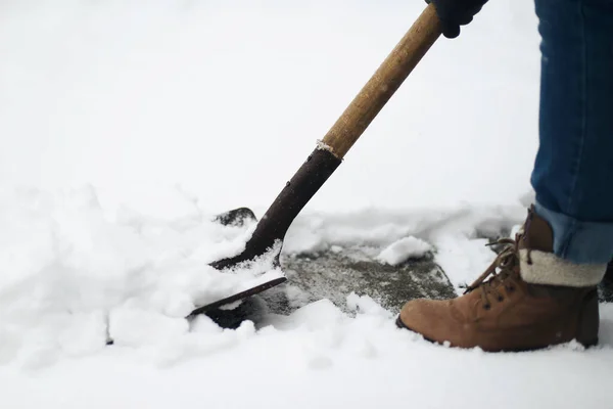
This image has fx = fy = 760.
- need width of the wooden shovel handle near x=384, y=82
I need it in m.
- 0.039 m
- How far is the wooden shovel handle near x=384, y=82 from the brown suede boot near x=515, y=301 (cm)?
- 36.9 cm
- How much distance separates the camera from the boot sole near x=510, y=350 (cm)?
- 100.6 cm
